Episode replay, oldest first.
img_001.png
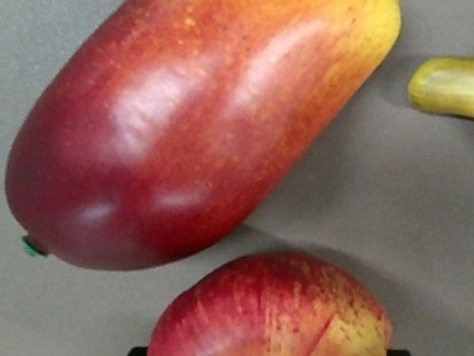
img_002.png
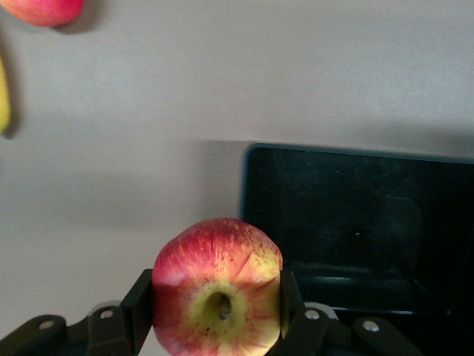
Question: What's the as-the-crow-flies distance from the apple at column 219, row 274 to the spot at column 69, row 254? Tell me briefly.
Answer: Straight line: 34.8 cm.

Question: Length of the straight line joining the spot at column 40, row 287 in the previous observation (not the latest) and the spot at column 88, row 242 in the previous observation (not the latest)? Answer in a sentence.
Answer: My estimate is 6.5 cm.

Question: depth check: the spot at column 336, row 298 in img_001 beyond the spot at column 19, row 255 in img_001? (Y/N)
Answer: N

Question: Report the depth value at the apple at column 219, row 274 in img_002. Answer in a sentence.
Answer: I'd say 13.5 cm.

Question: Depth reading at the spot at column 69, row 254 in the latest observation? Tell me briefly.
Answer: Somewhere near 40.3 cm.

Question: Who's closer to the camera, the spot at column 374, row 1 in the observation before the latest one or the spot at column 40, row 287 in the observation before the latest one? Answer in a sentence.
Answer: The spot at column 374, row 1 in the observation before the latest one is closest.

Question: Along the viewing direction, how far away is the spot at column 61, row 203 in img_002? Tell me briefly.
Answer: Depth: 38.7 cm.

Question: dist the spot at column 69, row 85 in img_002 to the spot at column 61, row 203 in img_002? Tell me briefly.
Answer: roughly 14.7 cm

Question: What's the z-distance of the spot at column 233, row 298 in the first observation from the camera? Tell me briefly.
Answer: 14.4 cm, roughly.

